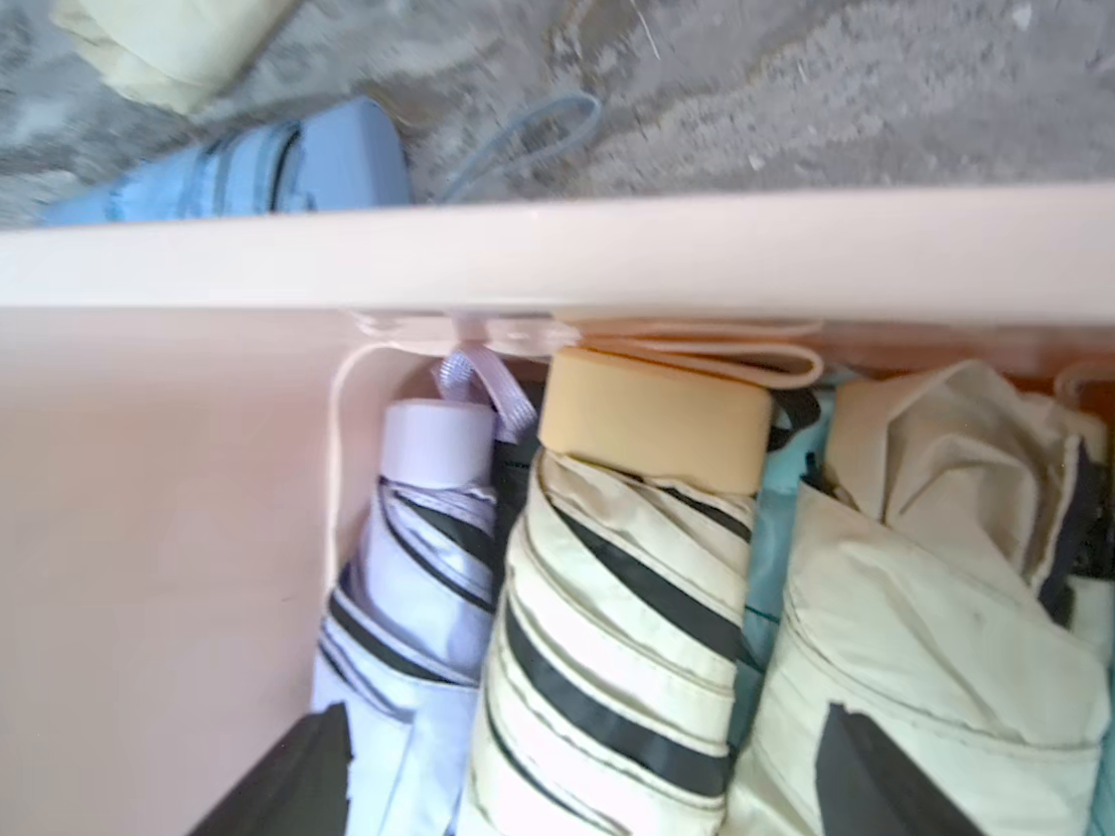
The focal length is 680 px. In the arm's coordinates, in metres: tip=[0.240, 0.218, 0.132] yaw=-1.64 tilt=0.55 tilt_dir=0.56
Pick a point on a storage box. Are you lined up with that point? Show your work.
Storage box: pixel (707, 247)
Spot straight below the gripper: (679, 610)
Offset right in the image ≈ 0.018 m
Offset up in the image ≈ 0.063 m
Image right, in the arm's axes = (cos(yaw), sin(yaw)) = (cos(-1.64), sin(-1.64)) = (-0.069, -0.998)
Image up, in the arm's axes = (-sin(yaw), cos(yaw)) = (0.998, -0.069)
Move = offset right * image right + offset up * image up = 0.018 * (-0.069, -0.998) + 0.063 * (0.998, -0.069) = (0.062, -0.022) m
New position = tip + move = (0.240, 0.218) + (0.062, -0.022) = (0.302, 0.196) m
Distance to move = sqrt(0.062^2 + (-0.022)^2) = 0.066 m
Lined up (within 0.02 m)? 0.066 >= 0.02, so no
